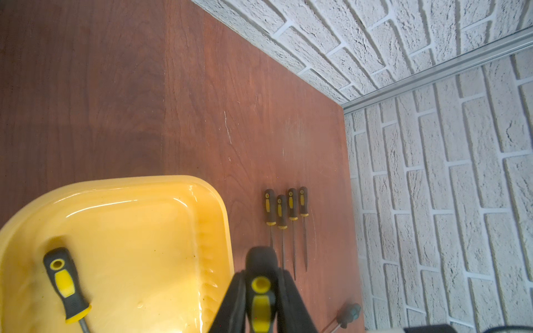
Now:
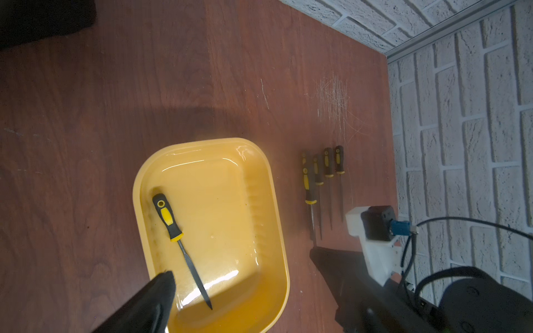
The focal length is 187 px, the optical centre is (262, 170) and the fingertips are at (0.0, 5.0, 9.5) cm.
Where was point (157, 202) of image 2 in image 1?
[51, 262]
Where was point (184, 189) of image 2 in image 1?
[104, 240]
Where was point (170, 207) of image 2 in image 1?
[73, 268]
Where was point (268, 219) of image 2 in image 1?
[220, 277]
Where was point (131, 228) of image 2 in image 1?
out of view
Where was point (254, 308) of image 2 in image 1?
out of view
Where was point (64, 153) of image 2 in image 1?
out of view
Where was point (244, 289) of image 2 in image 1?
out of view
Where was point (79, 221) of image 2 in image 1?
out of view
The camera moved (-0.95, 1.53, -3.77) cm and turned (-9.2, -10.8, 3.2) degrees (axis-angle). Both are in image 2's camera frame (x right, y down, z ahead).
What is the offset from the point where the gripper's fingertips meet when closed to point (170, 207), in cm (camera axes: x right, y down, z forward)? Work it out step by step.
Match in image 1: (73, 268)
Lens distortion: small
With the camera's turn undone = (73, 268) rotated by (9.2, 10.8, -3.2) degrees = (146, 229)
Shift in x = 146 - 170 = -24 px
Pixels from centre = 146 - 262 = -116 px
Depth = (focal length * move right - pixels from centre * move ahead) / shift = (187 * (-0.95) - (-116) * (-3.77)) / (-24) = (-177.65 - 437.32) / (-24) = -614.97 / (-24) = 25.6 cm
Right of the camera ≈ -12.7 cm
Down from the camera ≈ 4.8 cm
Offset = (right, down, depth) - fingertips = (-12.7, 4.8, 25.6) - (0.0, 5.0, 9.5) = (-12.7, -0.2, 16.1) cm
Between the fingers? no
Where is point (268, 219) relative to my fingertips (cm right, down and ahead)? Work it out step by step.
Match in image 1: (220, 277)
Lens distortion: small
With the camera's turn undone = (220, 277) rotated by (9.2, 10.8, -3.2) degrees = (262, 239)
Shift in y = 239 - 219 = 20 px
Pixels from centre = 239 - 170 = 69 px
Depth = (focal length * move down - pixels from centre * move ahead) / shift = (187 * 1.53 - 69 * (-3.77)) / 20 = (286.11 - (-260.13)) / 20 = 546.24 / 20 = 27.3 cm
Right of the camera ≈ 0.9 cm
Down from the camera ≈ 6.7 cm
Offset = (right, down, depth) - fingertips = (0.9, 6.7, 27.3) - (0.0, 5.0, 9.5) = (0.9, 1.7, 17.8) cm
Between the fingers? no
